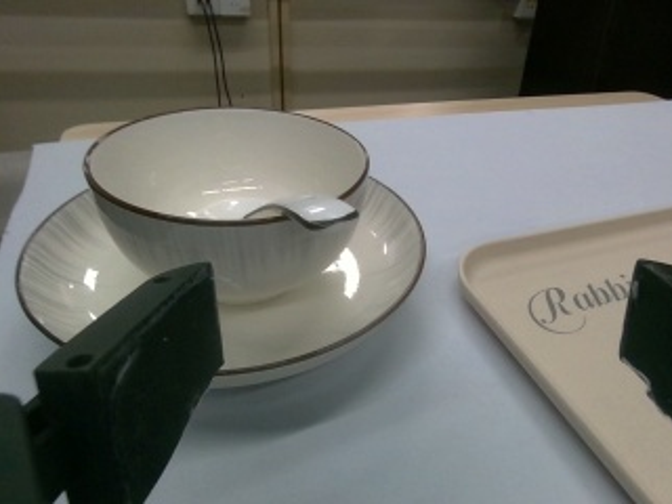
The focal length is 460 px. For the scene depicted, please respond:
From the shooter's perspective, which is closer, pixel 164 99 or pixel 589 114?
pixel 589 114

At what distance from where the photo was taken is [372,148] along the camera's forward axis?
0.398 m

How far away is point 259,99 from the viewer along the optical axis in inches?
57.21

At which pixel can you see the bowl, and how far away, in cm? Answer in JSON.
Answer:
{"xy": [225, 198], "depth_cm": 24.9}

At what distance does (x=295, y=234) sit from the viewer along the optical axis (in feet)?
0.545

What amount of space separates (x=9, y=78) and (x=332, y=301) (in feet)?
4.539

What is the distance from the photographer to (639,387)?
7.62 inches

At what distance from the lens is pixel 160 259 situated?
17.2 centimetres

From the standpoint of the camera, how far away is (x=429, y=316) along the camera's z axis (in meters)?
0.231

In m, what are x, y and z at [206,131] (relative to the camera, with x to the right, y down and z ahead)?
(-0.066, -0.062, 0.241)

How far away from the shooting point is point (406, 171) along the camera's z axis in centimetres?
36.4

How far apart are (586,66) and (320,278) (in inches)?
58.74

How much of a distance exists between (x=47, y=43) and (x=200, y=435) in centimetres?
137.3

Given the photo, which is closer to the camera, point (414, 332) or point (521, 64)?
point (414, 332)

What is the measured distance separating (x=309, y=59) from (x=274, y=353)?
1.395 meters

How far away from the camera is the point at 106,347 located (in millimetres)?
65

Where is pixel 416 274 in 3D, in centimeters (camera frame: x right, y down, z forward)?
(3.8, 1.0, 20.7)

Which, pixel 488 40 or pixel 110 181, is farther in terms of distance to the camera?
pixel 488 40
